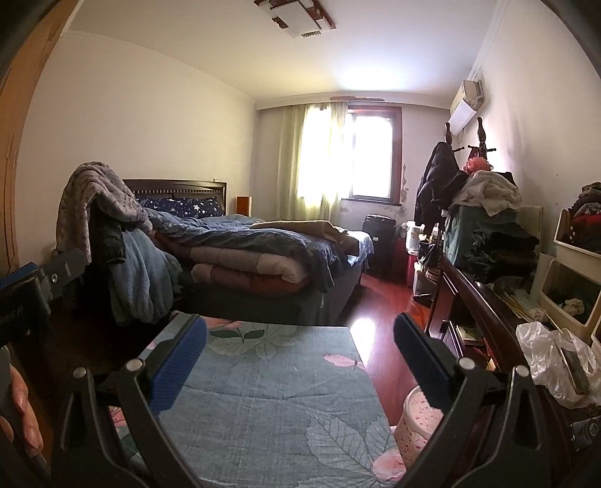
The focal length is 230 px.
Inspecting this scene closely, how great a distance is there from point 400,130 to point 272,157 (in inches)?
84.02

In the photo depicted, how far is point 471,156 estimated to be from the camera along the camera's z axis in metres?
1.368

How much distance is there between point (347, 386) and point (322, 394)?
63 millimetres

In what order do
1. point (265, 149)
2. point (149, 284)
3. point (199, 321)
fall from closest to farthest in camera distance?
point (199, 321) → point (149, 284) → point (265, 149)

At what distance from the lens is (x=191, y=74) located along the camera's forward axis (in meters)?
2.135

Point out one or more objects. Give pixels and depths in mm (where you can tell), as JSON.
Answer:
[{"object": "pink speckled pail", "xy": [413, 420], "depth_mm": 396}, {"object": "unmade bed", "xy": [263, 244], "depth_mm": 917}, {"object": "crumpled clear plastic bag", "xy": [552, 360]}, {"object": "chair", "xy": [98, 225]}, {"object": "dresser", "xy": [473, 297], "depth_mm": 741}]

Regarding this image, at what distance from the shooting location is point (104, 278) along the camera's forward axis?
2.059 feet

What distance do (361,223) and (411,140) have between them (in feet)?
4.889

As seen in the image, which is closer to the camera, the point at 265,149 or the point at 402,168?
the point at 402,168

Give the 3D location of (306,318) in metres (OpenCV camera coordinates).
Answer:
(0.019, 0.275, 0.883)

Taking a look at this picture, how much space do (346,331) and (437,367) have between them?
0.667m

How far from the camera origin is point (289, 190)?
358.8cm

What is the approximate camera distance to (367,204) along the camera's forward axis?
129.26 inches

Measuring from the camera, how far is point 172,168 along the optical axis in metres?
2.362

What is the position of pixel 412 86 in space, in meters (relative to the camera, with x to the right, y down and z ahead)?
(1.513, -2.218, 2.289)

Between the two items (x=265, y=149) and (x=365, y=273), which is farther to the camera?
(x=265, y=149)

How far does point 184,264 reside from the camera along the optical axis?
1.083 meters

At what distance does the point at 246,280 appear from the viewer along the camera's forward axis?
914mm
